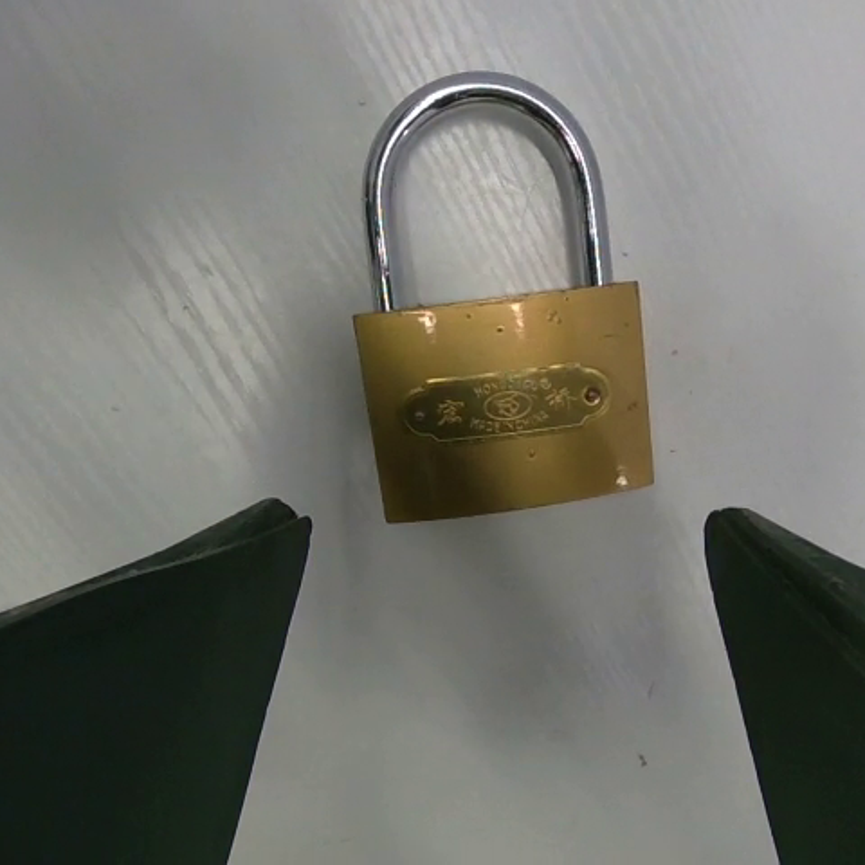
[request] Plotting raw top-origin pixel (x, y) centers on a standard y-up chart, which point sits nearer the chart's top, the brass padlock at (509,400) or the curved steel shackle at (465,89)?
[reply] The brass padlock.
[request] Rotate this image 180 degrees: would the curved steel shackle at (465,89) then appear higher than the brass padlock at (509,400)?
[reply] No.
